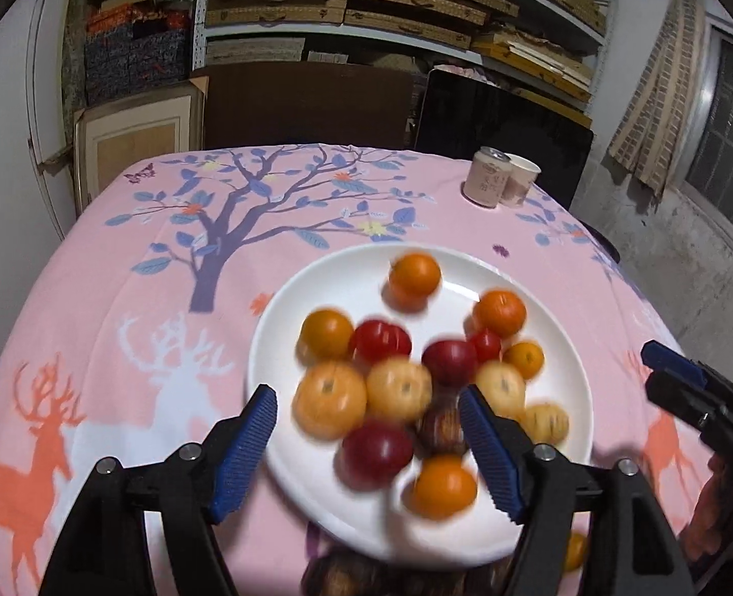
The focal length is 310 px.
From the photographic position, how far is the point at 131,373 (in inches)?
6.94

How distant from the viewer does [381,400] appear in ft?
0.581

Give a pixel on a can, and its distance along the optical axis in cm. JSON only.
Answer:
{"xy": [486, 177], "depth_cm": 44.8}

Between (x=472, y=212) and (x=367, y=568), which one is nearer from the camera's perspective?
(x=367, y=568)

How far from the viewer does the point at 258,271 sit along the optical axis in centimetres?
28.3

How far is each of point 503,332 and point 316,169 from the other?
38.0 cm

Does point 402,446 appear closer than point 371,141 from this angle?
Yes

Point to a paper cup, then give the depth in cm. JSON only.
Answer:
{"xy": [521, 179], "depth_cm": 46.5}

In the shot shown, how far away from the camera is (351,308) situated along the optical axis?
0.256 m

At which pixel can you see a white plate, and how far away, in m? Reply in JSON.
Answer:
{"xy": [569, 352], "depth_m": 0.228}

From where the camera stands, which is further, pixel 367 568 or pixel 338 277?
pixel 338 277

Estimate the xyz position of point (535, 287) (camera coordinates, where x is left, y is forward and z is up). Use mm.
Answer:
(-207, 344, 15)

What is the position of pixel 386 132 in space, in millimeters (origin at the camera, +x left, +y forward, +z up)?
(-85, 1194, 700)

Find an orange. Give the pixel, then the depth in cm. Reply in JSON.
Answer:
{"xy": [414, 275], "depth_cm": 25.1}

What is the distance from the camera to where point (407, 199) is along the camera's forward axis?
1.437 feet

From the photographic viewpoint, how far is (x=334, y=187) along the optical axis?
1.422 ft

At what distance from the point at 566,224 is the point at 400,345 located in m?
0.502

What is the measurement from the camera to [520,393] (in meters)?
0.188

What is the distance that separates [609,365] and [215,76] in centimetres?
141.7

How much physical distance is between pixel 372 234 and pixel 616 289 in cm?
38.9

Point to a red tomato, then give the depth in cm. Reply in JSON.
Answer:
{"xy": [381, 340], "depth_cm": 19.1}

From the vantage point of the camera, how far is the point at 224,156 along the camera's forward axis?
18.56 inches
